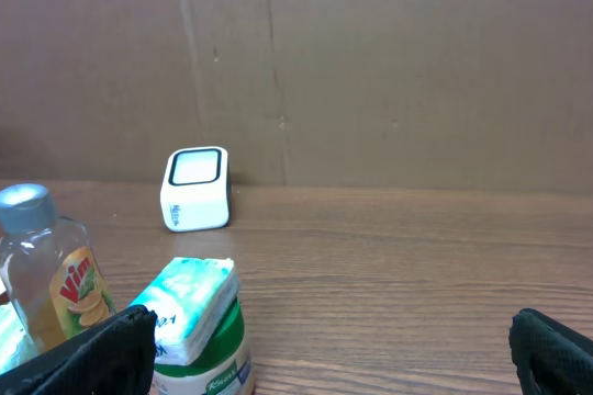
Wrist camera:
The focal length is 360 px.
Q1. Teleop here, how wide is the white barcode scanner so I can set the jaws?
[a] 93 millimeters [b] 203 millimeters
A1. a

